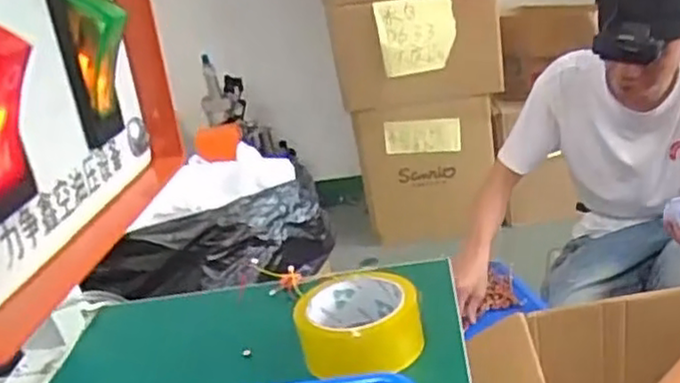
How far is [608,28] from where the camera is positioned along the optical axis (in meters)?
0.980

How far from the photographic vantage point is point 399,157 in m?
2.132

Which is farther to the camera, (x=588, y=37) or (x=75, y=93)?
(x=588, y=37)

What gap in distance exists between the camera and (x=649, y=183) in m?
1.248

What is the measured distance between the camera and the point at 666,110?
1.190 m

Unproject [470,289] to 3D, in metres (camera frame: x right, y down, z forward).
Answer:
(0.235, 0.174, 1.213)

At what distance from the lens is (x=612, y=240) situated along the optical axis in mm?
1337

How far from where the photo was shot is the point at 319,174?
2562mm

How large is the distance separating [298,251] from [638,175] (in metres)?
0.710

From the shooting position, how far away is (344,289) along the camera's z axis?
0.605 metres

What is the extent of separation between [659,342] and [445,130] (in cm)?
119.6

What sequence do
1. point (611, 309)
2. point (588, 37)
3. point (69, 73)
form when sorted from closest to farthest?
point (69, 73), point (611, 309), point (588, 37)

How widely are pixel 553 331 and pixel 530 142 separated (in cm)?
42.6

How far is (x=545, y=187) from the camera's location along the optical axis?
1.407m

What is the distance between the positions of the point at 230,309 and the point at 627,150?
0.894 meters

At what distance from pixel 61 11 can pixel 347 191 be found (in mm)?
2483

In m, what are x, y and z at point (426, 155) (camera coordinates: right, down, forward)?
(0.273, -0.107, 2.129)

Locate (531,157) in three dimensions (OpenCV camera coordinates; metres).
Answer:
(0.382, -0.070, 1.344)

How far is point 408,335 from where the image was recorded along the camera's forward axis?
548 millimetres

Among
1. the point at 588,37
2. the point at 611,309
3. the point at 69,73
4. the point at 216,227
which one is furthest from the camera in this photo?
the point at 588,37

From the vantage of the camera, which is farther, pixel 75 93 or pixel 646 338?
pixel 646 338

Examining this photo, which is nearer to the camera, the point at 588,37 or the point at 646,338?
the point at 646,338

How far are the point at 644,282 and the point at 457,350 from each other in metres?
0.855
